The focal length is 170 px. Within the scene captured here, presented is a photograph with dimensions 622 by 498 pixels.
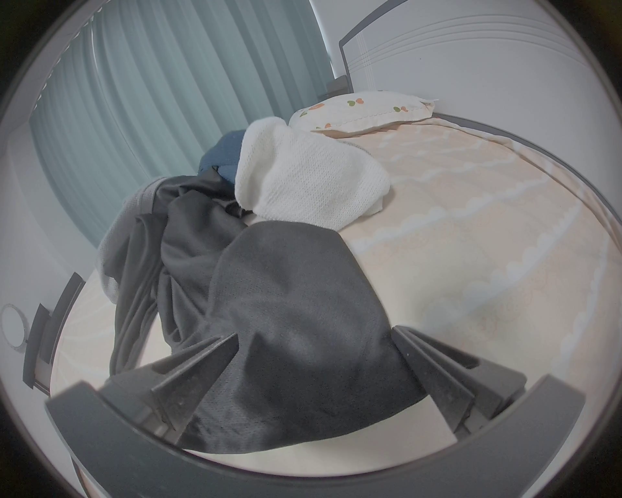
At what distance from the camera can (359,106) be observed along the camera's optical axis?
354 mm

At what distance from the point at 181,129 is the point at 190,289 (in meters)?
1.491

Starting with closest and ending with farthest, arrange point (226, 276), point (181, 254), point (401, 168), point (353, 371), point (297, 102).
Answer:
point (353, 371), point (226, 276), point (181, 254), point (401, 168), point (297, 102)

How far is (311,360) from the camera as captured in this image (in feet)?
0.261

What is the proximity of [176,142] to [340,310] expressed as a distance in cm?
160.6

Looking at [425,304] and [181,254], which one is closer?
[425,304]

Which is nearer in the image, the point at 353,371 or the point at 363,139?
the point at 353,371

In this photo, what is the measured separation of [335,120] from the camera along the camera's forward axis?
362 mm

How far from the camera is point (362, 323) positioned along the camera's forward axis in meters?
0.087

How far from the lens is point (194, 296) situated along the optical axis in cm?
12.0

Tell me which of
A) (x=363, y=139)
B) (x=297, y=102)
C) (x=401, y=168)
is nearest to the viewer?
(x=401, y=168)

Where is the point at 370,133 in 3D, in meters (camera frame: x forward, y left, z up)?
(0.370, -0.158, 0.303)

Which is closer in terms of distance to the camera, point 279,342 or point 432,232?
point 279,342

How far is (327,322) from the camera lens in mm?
91

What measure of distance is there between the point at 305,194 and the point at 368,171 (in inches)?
2.52

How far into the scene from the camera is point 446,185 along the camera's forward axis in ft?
0.504

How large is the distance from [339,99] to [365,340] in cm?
56.1

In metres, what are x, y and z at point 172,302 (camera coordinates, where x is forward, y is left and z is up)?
(0.131, 0.134, -0.052)

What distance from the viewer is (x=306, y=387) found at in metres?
0.070

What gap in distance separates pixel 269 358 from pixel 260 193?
122 mm

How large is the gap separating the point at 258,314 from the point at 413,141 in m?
0.396

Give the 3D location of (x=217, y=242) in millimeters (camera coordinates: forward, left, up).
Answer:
(138, 83, 6)

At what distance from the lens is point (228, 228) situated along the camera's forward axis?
0.149m
